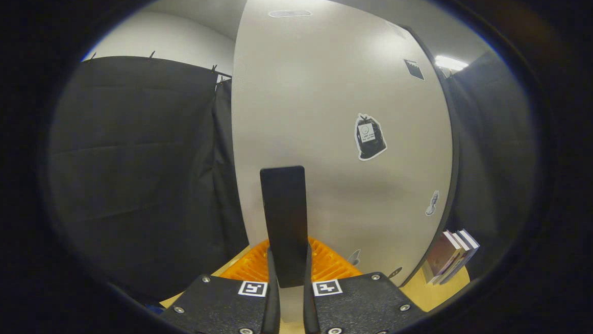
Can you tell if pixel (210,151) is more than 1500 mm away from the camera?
No.

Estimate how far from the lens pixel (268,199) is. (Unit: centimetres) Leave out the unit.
11.7

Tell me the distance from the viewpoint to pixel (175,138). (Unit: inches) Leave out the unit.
33.6

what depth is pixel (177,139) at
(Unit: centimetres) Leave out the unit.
86.7

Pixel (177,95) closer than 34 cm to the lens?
No.

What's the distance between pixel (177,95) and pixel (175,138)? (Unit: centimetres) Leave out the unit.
36.4

